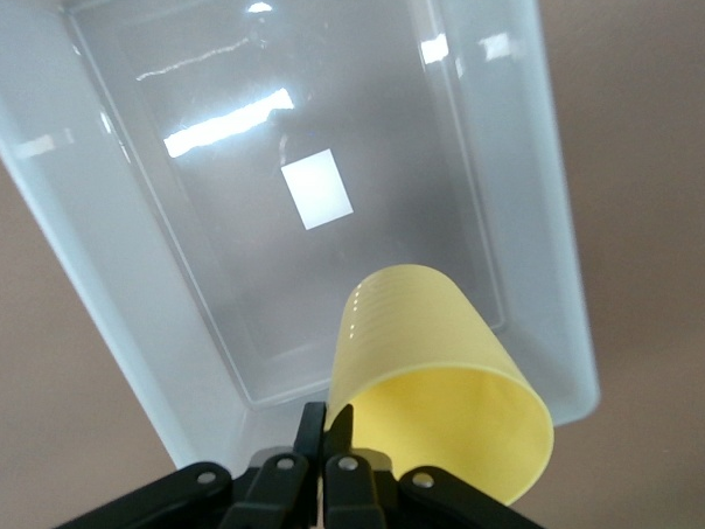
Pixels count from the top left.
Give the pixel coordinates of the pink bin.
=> Not in frame.
Estimate the real-world distance between pixel (467,327) and the bin seen at (119,293).
=> 18.7 centimeters.
